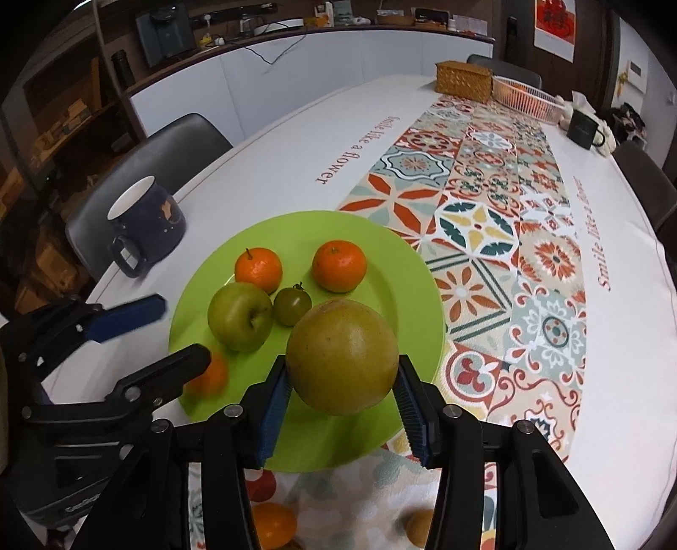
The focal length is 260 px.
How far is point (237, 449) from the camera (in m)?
0.062
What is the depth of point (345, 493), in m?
0.132
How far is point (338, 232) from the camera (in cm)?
23.1
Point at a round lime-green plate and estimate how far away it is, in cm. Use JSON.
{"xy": [406, 270], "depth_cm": 19.9}
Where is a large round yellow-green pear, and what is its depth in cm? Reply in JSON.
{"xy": [342, 357], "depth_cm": 9.0}
